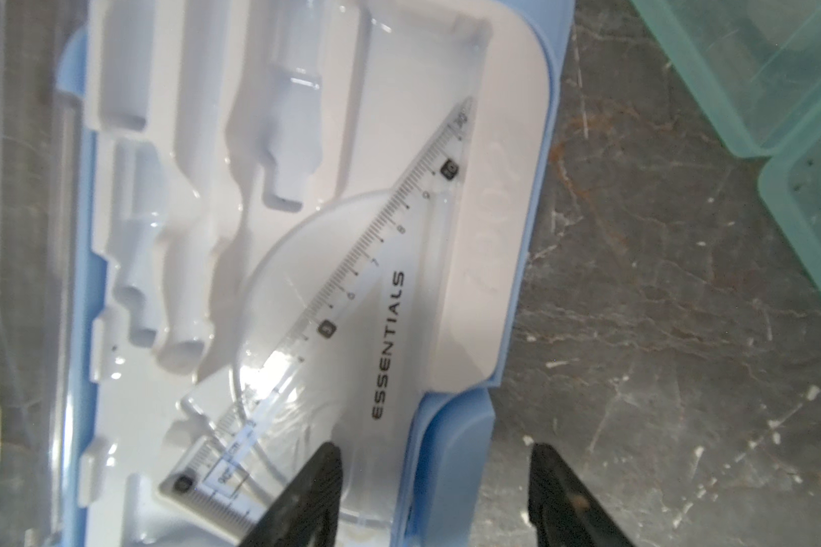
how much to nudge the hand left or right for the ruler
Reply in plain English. My estimate is 6.1 centimeters left.
